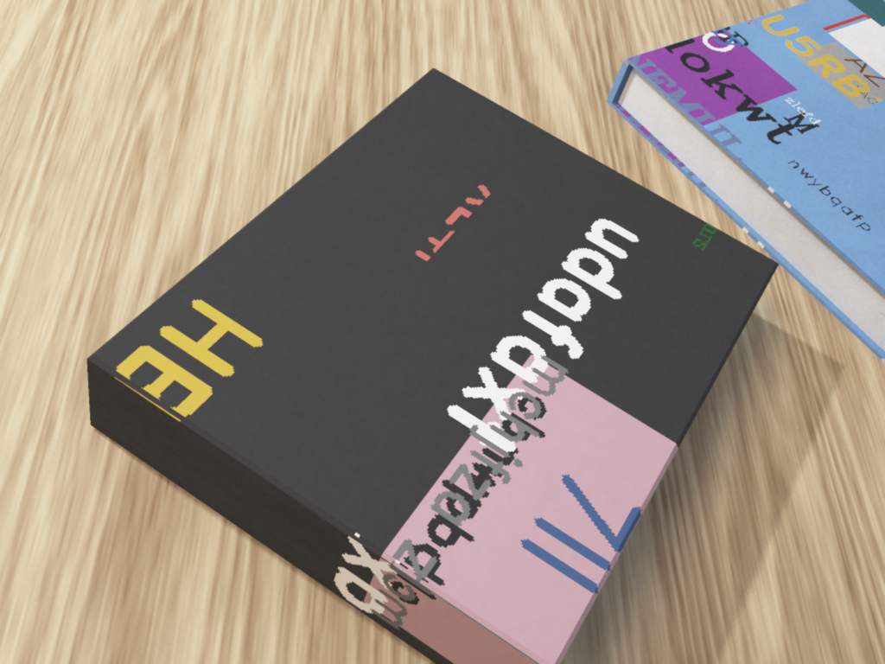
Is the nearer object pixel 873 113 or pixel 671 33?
pixel 873 113

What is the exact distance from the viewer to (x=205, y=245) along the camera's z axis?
0.226 meters

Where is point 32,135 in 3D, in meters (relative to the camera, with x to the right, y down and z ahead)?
(-0.092, -0.044, 0.235)

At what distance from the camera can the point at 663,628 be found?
193 millimetres

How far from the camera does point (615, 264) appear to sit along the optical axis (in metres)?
0.219

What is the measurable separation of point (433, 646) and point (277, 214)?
0.088 metres

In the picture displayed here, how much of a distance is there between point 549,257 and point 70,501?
0.104m

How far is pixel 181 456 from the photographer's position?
0.181 m

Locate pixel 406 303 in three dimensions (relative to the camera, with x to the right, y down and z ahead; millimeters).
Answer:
(-7, -6, 200)

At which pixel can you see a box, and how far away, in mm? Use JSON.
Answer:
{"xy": [439, 372], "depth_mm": 191}

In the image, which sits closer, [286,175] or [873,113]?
[286,175]

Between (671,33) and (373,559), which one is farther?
(671,33)

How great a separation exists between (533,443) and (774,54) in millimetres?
170

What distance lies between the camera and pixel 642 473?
0.613 feet

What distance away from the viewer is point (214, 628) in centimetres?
17.4

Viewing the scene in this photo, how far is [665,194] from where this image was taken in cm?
27.3

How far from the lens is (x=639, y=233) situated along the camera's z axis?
0.227 meters

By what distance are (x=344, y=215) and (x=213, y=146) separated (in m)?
0.053
